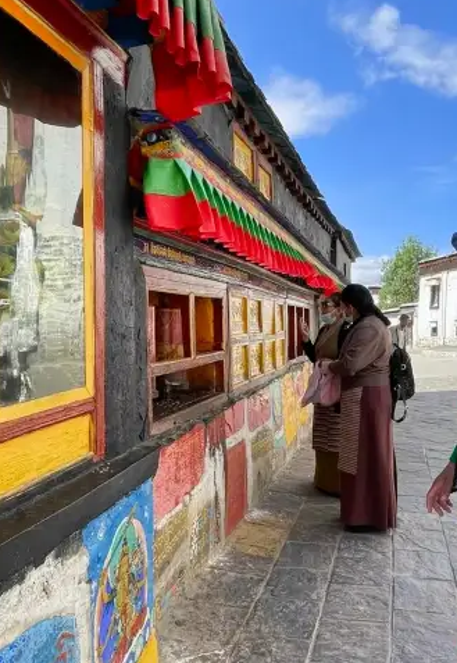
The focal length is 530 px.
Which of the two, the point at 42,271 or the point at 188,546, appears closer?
the point at 42,271

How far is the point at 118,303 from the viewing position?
101 inches

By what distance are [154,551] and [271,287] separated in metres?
4.10

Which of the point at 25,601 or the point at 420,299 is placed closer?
the point at 25,601

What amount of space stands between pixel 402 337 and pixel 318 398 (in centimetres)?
2497

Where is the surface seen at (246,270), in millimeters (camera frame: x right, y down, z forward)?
(187, -582, 5204)

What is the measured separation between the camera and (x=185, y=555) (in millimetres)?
3575

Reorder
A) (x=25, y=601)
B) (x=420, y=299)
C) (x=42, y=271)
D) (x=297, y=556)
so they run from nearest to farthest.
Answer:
1. (x=25, y=601)
2. (x=42, y=271)
3. (x=297, y=556)
4. (x=420, y=299)

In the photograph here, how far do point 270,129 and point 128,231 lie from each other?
4.15 m

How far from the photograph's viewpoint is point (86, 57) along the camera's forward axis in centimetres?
222

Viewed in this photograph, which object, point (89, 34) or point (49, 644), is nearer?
point (49, 644)

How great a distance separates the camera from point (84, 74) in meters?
2.21

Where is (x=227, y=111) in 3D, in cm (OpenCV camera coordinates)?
(0, -200, 498)

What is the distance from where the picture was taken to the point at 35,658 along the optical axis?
162 centimetres

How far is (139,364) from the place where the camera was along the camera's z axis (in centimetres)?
279

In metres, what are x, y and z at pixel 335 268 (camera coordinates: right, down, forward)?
(2.70, -1.53, 13.29)

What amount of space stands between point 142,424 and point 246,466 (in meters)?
2.53

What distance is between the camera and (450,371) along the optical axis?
67.8 feet

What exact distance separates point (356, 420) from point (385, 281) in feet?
159

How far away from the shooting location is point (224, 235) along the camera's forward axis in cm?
313

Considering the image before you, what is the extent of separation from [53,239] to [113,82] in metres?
0.89

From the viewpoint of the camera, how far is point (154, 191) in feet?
8.25

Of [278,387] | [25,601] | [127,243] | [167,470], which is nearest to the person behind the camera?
[25,601]
